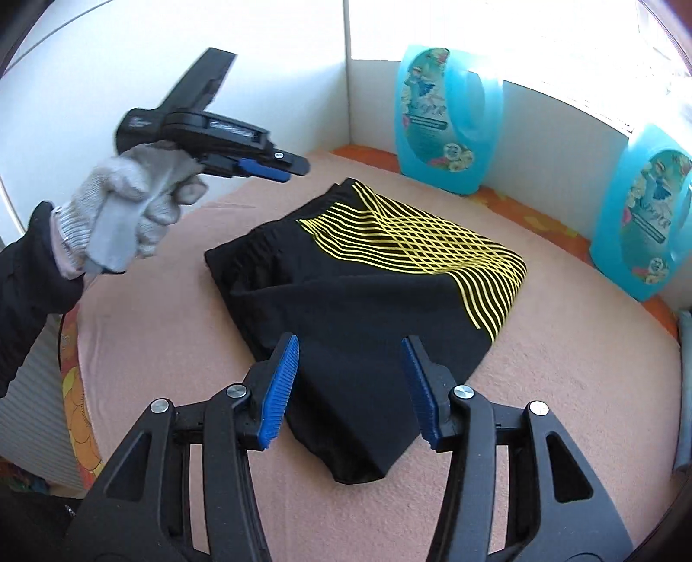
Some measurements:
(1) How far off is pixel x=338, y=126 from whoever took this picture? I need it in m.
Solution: 0.496
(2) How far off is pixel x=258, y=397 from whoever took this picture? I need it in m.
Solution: 0.073
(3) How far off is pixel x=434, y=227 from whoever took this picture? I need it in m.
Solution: 0.261
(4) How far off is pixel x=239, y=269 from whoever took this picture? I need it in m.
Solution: 0.234
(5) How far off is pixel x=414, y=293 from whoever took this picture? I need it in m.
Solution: 0.202
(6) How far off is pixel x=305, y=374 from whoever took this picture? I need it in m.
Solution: 0.163
